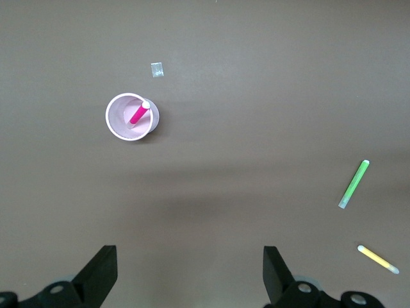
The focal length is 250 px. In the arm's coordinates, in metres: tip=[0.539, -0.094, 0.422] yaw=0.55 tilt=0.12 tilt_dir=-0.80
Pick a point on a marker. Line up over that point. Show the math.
Marker: pixel (138, 115)
Spot straight below the gripper: (198, 146)
Offset right in the image ≈ -0.118 m
Offset up in the image ≈ 0.078 m
Image right, in the arm's axes = (cos(yaw), sin(yaw)) = (cos(0.55), sin(0.55)) = (0.853, 0.523)
Image up, in the arm's axes = (-sin(yaw), cos(yaw)) = (-0.523, 0.853)
Move = offset right · image right + offset up · image up = -0.118 · (0.853, 0.523) + 0.078 · (-0.523, 0.853) = (-0.141, 0.005) m
New position = tip + move = (0.539, -0.094) + (-0.141, 0.005) = (0.398, -0.089) m
Length of the move = √((-0.141)² + 0.005²) = 0.141 m
Lined up before moving (within 0.02 m)? 0.141 ≥ 0.02, so no
